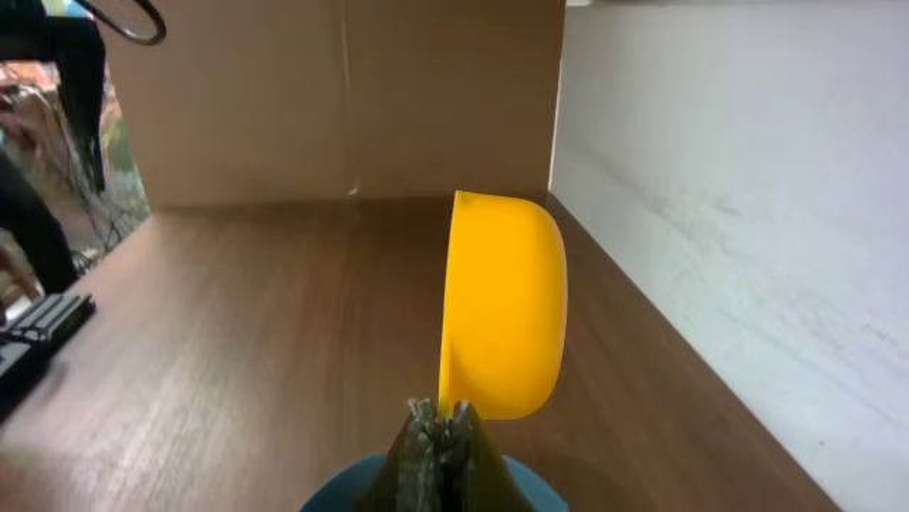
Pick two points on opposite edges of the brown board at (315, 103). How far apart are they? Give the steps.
Actual span ≈ 82.4 cm
Edges: (121, 103), (558, 103)
Span in the image = 558 − 121 = 437 px
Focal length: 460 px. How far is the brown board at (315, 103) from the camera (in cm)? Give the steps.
Distance = focal length × actual span ÷ span in the image = 460 × 82.4 ÷ 437 = 86.7 cm
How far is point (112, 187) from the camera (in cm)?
222.8
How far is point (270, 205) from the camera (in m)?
0.926
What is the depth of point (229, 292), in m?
0.644
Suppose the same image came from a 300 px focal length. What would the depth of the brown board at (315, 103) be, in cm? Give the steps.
Distance = focal length × actual span ÷ span in the image = 300 × 82.4 ÷ 437 = 56.6 cm
